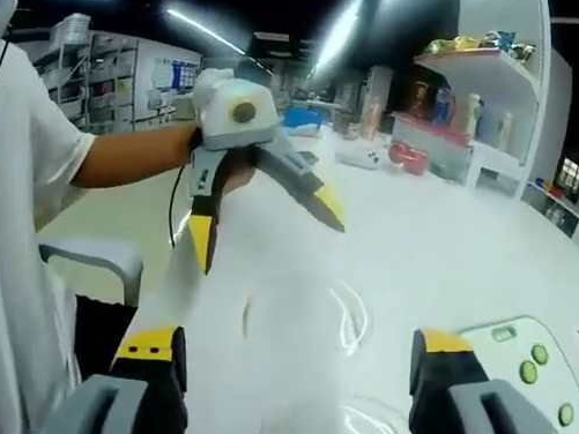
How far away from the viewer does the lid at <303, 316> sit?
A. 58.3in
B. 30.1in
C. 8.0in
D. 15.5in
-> C.
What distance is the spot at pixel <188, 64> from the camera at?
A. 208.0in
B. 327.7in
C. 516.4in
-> A.
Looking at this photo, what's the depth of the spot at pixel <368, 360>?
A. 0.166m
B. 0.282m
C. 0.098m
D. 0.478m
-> A.
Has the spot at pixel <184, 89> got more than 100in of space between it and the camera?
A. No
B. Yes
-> B.
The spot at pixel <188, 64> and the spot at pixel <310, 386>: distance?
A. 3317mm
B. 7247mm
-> B.
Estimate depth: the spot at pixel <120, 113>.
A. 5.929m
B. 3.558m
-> B.
